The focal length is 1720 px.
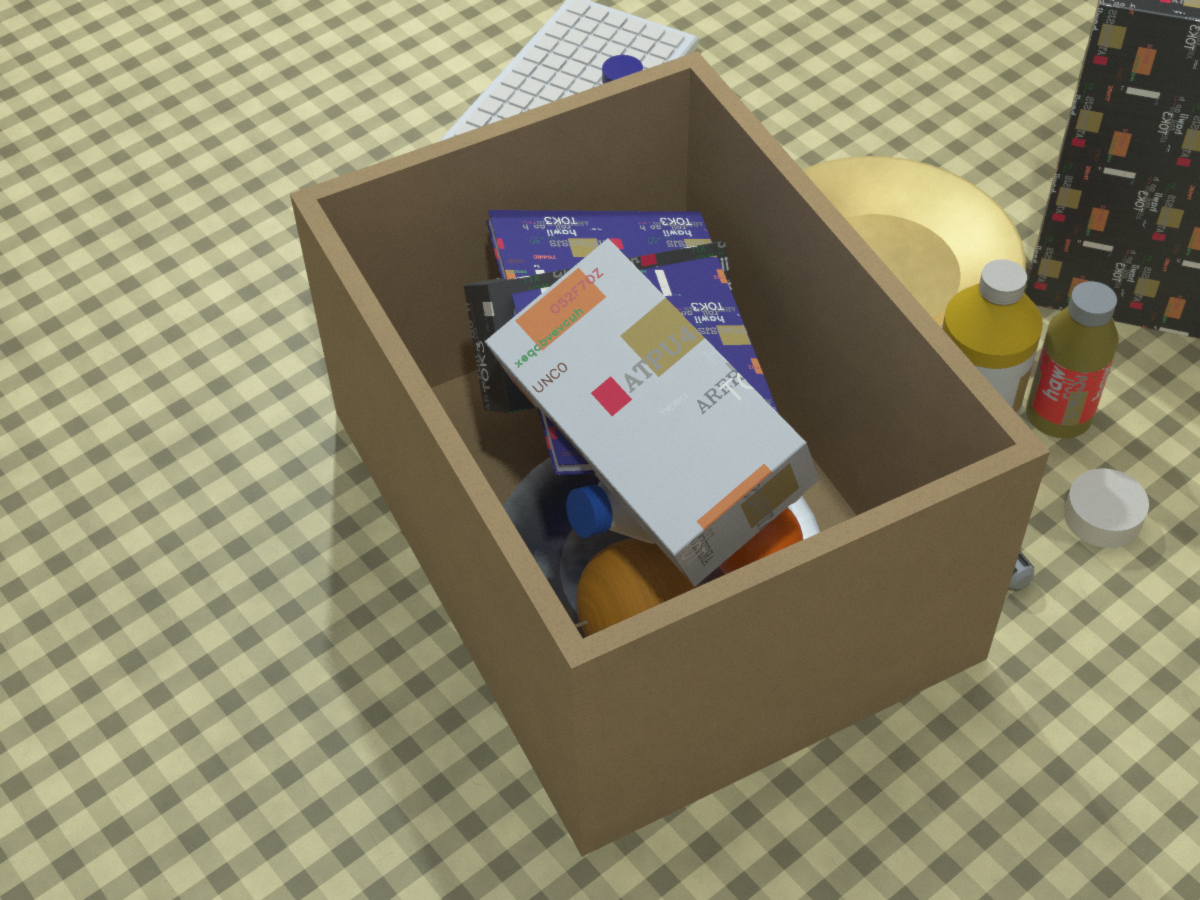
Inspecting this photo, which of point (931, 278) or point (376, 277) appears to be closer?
point (376, 277)

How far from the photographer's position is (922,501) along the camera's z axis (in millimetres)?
941

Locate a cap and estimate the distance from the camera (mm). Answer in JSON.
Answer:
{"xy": [1106, 508], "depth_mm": 1183}

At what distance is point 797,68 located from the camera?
1.512 m

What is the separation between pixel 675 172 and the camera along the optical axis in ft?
4.077

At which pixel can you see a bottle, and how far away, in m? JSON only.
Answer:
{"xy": [1074, 363], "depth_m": 1.187}

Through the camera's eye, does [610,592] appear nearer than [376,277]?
Yes

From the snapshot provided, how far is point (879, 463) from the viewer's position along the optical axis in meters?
1.138

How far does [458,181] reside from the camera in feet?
3.761

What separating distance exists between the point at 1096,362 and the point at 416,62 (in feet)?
2.205

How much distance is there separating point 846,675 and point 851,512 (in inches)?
7.38

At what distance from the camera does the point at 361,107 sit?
58.61 inches

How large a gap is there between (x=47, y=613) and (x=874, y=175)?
72.4cm

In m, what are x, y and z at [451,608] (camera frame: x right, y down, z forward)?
(-0.098, 0.105, 1.139)

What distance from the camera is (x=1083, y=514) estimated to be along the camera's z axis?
1180 mm

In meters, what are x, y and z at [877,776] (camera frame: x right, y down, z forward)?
(0.175, 0.205, 1.081)

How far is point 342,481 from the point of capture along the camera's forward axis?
4.049ft

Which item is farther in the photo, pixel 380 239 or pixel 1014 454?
pixel 380 239

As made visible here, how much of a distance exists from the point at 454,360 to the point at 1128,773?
1.808ft
